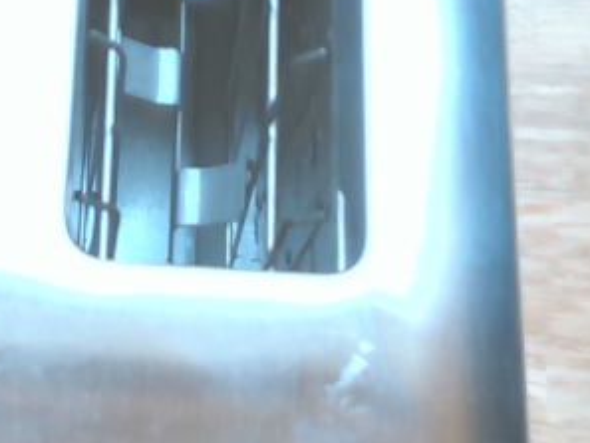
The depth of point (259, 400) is 14 cm.
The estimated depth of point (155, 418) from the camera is 14 cm.
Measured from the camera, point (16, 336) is 14 cm away.
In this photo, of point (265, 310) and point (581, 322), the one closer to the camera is point (265, 310).
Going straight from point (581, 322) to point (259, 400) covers 23 cm.
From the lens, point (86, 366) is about 14 cm away.
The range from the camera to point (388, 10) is 17 cm.
